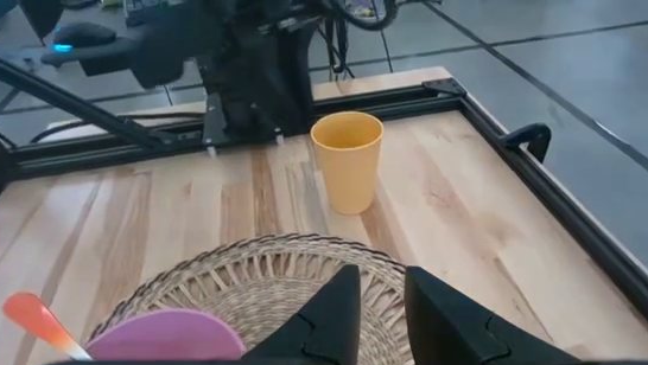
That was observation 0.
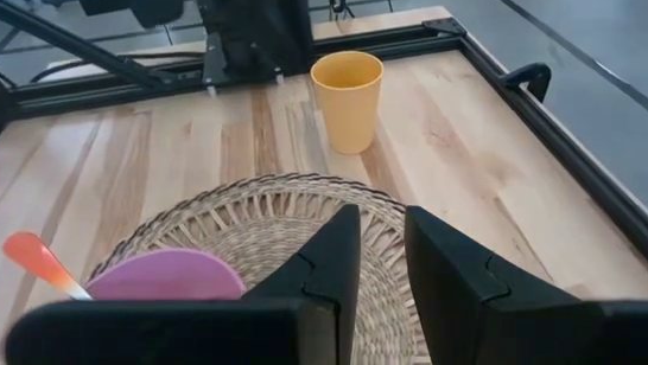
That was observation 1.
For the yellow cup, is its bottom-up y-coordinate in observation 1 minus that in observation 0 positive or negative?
positive

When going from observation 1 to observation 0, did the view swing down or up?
up

